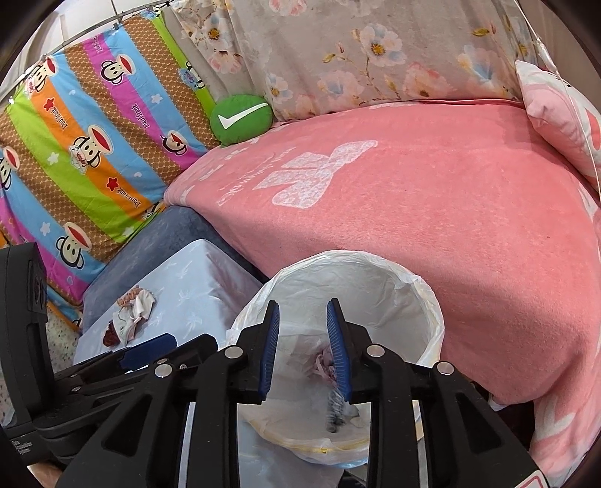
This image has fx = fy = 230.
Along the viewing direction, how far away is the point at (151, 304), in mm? Maybe 418 millimeters.
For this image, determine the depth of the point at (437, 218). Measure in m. Roughly 0.254 meters from the viewpoint.
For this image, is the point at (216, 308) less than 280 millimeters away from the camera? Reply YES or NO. NO
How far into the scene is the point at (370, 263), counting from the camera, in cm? The point at (370, 263) sits about 27.9 centimeters away.
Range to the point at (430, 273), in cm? It's about 22.5 centimeters away.
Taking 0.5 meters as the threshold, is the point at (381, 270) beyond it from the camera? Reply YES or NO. NO
